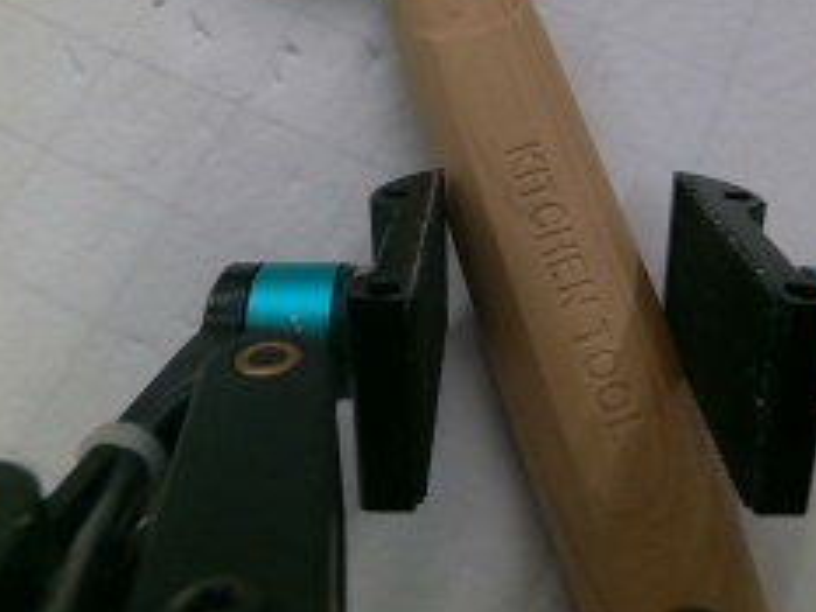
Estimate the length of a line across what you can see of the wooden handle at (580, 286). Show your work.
Actual size: about 1.9 cm
Endpoints: (481, 323), (639, 265)
Size in pixels = sqrt((639 - 481)^2 + (323 - 265)^2) = 168 px
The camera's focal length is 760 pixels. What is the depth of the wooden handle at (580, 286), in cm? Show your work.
Distance from the camera = focal length * actual size / size in pixels = 760 * 1.9 / 168 = 8.6 cm
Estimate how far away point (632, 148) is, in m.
0.12
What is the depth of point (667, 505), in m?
0.08
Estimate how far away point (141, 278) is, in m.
0.11
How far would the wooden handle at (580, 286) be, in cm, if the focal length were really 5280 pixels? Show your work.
Distance from the camera = focal length * actual size / size in pixels = 5280 * 1.9 / 168 = 59.7 cm
